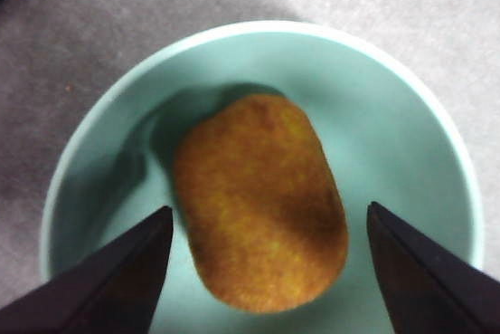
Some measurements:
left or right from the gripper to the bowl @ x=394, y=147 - Right.
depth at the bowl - 0.143m.
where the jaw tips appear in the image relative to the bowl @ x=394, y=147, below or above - Below.
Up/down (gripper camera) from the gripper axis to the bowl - Up.
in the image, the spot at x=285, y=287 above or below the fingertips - Below.
